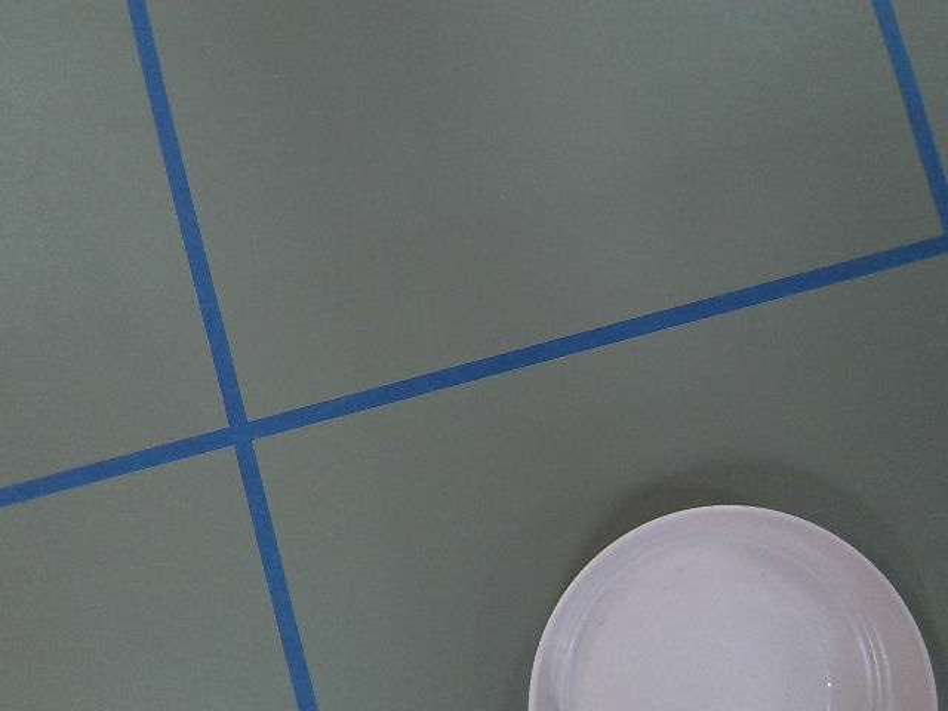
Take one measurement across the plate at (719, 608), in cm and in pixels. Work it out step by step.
Actual size ≈ 17.2 cm
Edges: (556, 608), (905, 608)
Apparent size = 905 - 556 = 349 px
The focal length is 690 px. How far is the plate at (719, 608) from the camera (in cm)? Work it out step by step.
Distance = focal length · actual size / apparent size = 690 · 17.2 / 349 = 34.0 cm
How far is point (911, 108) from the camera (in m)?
0.373
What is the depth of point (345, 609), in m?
0.365
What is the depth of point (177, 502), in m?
0.369
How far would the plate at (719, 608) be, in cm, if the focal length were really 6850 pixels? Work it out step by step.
Distance = focal length · actual size / apparent size = 6850 · 17.2 / 349 = 337.6 cm
